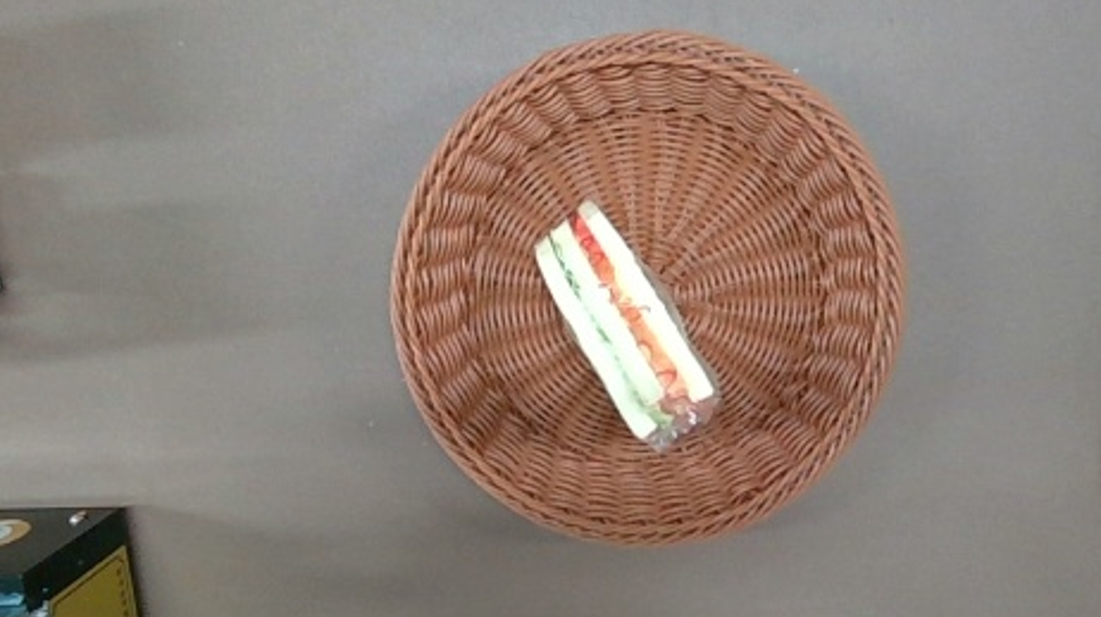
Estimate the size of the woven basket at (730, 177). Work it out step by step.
Real span: about 29.0 cm
Opposite edges: (397, 330), (900, 246)
Apparent span = sqrt((900 - 397)^2 + (330 - 246)^2) = 510 px
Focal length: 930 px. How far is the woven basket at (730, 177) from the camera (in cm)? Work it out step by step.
Distance from the camera = focal length * real span / apparent span = 930 * 29.0 / 510 = 52.9 cm
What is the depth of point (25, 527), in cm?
57.9
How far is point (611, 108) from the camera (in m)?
0.54
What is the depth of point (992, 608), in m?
0.63
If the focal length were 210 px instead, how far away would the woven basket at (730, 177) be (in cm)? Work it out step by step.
Distance from the camera = focal length * real span / apparent span = 210 * 29.0 / 510 = 11.9 cm
